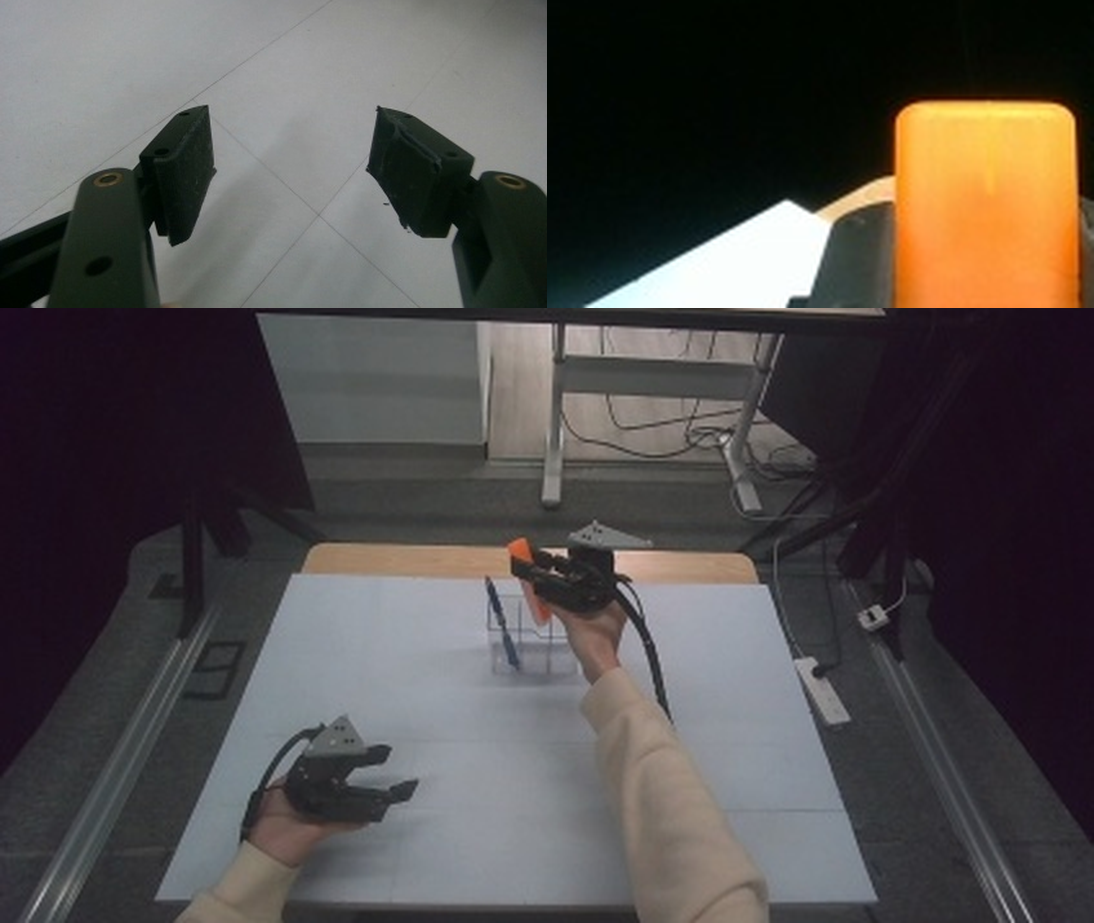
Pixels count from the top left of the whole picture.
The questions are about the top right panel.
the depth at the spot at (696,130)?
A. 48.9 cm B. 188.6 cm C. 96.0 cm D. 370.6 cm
C. 96.0 cm
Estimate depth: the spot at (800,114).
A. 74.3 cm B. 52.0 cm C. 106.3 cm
C. 106.3 cm
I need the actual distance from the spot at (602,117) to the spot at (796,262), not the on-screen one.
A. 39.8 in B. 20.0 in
B. 20.0 in
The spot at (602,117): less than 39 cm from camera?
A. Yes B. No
B. No
